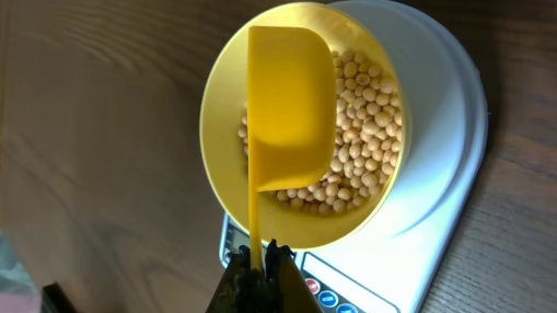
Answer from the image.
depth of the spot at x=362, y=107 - 18.8 centimeters
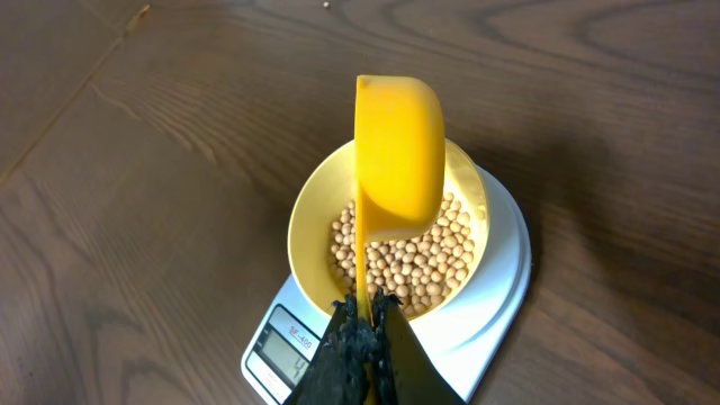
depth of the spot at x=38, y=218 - 55.8 centimeters
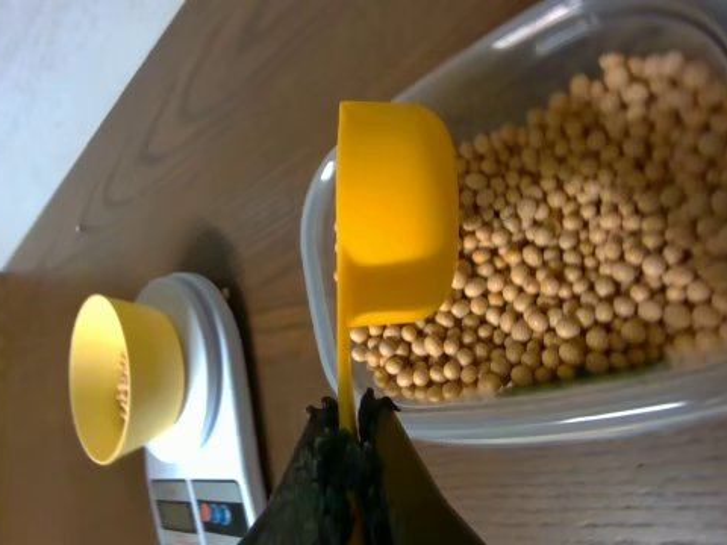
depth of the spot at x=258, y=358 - 34.9 centimeters
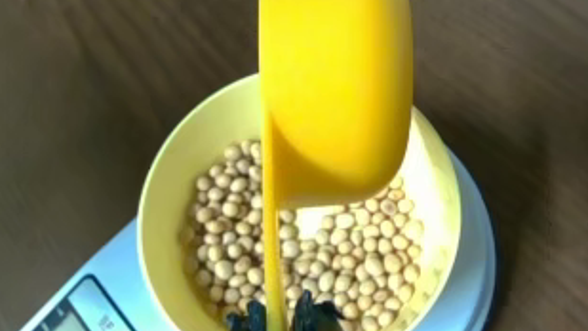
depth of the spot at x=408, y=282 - 24.5 centimeters
